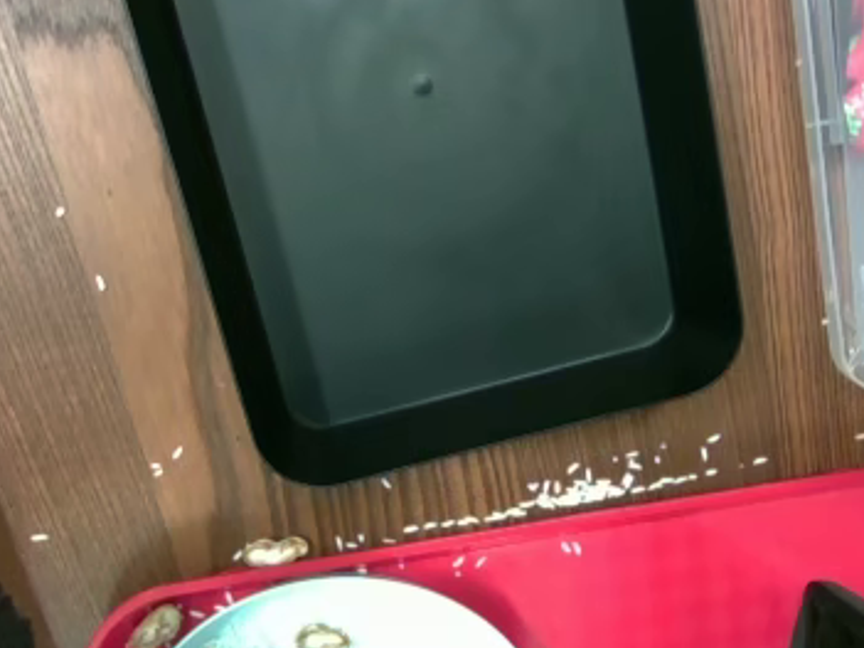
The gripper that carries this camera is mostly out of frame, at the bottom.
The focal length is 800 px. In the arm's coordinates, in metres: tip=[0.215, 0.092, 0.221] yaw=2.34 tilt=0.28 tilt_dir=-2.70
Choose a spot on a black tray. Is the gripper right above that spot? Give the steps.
Black tray: at (422, 55)
Going straight down, the gripper lands at: (357, 313)
Error right in the picture ≈ 0.025 m
Error up in the picture ≈ 0.101 m
Picture right, in the arm's axes = (cos(yaw), sin(yaw)) = (cos(2.34), sin(2.34)) = (-0.696, 0.718)
Picture up, in the arm's axes = (-sin(yaw), cos(yaw)) = (-0.718, -0.696)
Move = error right × picture right + error up × picture up = 0.025 × (-0.696, 0.718) + 0.101 × (-0.718, -0.696) = (-0.090, -0.052) m
New position = tip + move = (0.215, 0.092) + (-0.090, -0.052) = (0.125, 0.040) m
Distance to move = √((-0.090)² + (-0.052)²) = 0.104 m
Lined up (within 0.02 m)? 0.104 ≥ 0.02, so no
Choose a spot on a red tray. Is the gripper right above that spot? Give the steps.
Red tray: at (646, 619)
Going straight down, the gripper lands at: (357, 313)
Error right in the picture ≈ 0.131 m
Error up in the picture ≈ -0.142 m
Picture right, in the arm's axes = (cos(yaw), sin(yaw)) = (cos(2.34), sin(2.34)) = (-0.696, 0.718)
Picture up, in the arm's axes = (-sin(yaw), cos(yaw)) = (-0.718, -0.696)
Move = error right × picture right + error up × picture up = 0.131 × (-0.696, 0.718) + (-0.142) × (-0.718, -0.696) = (0.011, 0.193) m
New position = tip + move = (0.215, 0.092) + (0.011, 0.193) = (0.226, 0.285) m
Distance to move = √(0.011² + 0.193²) = 0.193 m
Lined up (within 0.02 m)? 0.193 ≥ 0.02, so no
